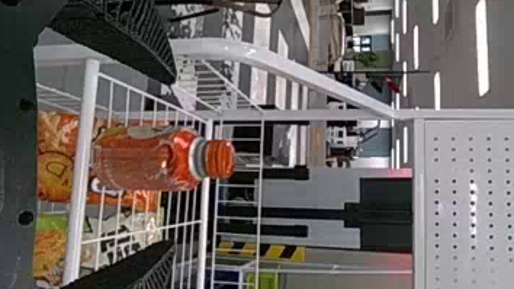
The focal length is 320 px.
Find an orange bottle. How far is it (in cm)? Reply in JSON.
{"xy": [148, 159], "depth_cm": 28.5}
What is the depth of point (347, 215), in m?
1.363
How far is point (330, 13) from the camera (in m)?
6.976
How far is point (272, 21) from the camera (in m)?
4.034
